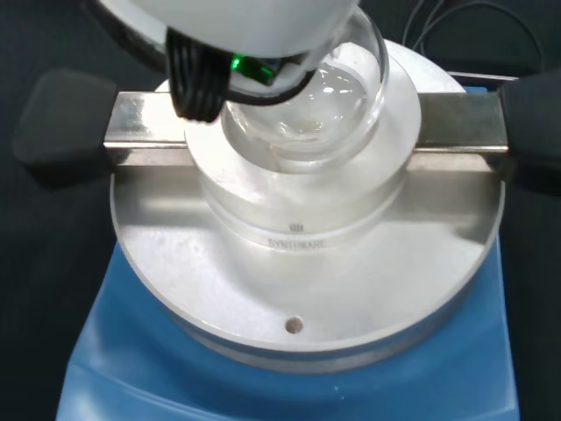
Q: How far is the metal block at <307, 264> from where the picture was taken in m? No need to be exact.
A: 0.18 m
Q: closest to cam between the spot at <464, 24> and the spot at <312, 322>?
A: the spot at <312, 322>
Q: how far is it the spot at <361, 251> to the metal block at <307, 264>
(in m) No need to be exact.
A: 0.02 m
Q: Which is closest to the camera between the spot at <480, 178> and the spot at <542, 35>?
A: the spot at <480, 178>
